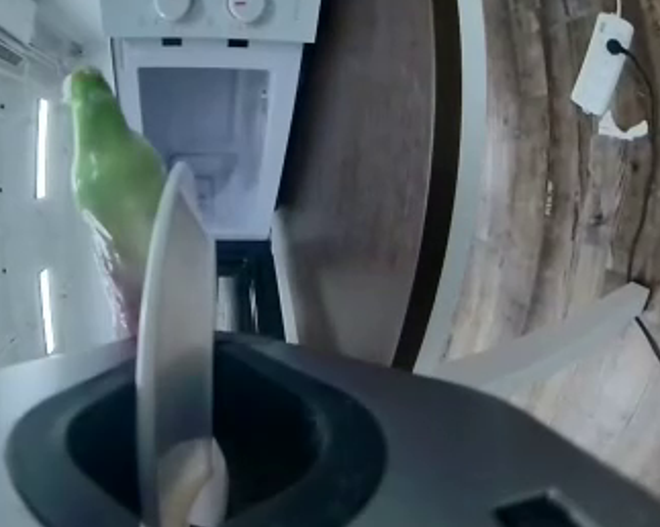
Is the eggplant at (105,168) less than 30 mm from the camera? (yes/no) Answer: No
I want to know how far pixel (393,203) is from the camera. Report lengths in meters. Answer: 0.244 m
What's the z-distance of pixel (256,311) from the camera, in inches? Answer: 18.8 in
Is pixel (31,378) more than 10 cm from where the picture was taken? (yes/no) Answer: No
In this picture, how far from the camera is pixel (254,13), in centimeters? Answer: 23.7 cm
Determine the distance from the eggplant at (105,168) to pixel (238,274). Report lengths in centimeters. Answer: 43.6 cm
